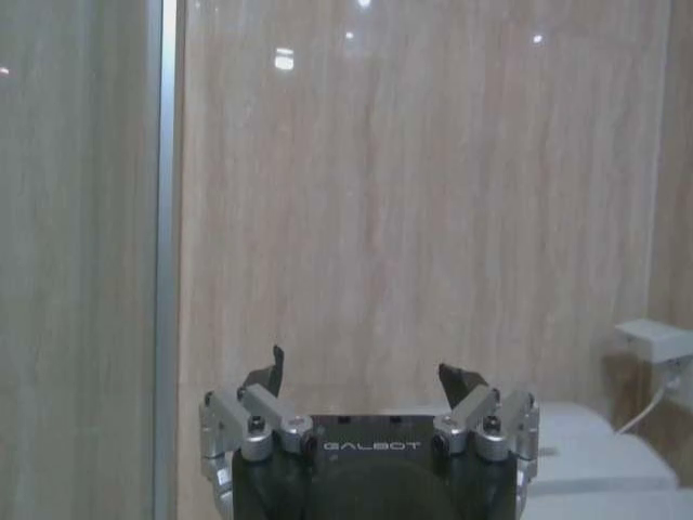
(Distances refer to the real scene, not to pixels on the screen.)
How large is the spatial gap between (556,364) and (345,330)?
0.462m

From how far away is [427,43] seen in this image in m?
0.702

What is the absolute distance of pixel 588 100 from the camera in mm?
768

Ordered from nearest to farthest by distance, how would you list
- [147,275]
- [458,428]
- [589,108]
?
[458,428] → [147,275] → [589,108]

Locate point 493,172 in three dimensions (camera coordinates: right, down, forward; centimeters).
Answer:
(30.0, -14.4, 72.5)

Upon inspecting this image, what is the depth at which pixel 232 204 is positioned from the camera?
63.2 cm

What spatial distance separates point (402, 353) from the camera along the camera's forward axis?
0.685m

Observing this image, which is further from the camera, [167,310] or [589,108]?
[589,108]

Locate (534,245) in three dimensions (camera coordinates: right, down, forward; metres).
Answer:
(0.394, -0.032, 0.741)

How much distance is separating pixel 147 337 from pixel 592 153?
92.4 centimetres

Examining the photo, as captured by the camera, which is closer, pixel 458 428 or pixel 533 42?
pixel 458 428

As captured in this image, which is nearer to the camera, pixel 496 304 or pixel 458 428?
pixel 458 428

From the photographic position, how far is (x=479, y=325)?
716 mm

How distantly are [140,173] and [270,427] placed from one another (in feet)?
1.840

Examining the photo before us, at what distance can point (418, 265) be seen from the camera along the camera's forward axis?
0.694 meters

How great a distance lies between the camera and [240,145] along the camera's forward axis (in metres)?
0.636

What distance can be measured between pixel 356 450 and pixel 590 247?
32.75 inches

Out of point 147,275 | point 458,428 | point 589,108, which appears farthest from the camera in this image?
point 589,108

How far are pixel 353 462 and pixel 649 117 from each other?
1005mm

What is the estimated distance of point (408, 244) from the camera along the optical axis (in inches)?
27.18

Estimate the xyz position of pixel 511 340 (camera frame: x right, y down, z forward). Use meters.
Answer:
(0.340, 0.117, 0.730)

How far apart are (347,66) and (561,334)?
612 mm

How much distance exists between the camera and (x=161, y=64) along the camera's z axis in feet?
1.921
